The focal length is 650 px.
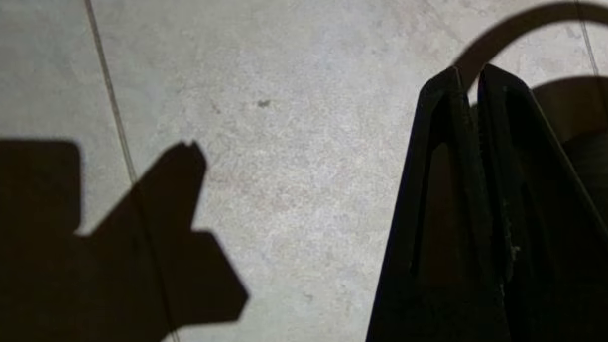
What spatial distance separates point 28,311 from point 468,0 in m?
0.30

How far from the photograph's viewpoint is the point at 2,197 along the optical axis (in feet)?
1.13

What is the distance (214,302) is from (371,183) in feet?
0.35

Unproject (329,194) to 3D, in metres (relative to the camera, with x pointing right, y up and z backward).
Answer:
(0.016, -0.013, -0.376)

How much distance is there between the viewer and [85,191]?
351 mm

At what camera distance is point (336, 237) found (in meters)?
0.38

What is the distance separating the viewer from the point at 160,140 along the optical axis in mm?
359

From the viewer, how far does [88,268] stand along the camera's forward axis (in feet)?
1.15

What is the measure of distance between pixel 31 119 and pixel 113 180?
1.94 inches

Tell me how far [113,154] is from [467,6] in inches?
8.90

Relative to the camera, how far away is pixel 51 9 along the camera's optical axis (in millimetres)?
350

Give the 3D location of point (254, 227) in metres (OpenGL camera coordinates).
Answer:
(-0.025, -0.030, -0.367)

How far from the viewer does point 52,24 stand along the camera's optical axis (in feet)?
1.15

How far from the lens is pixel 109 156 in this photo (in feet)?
1.16

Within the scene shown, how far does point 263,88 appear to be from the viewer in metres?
0.37

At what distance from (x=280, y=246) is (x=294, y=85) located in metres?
0.09

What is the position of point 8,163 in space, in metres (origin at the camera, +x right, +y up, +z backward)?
(-0.142, 0.005, -0.344)

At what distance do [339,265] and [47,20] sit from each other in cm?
20.1
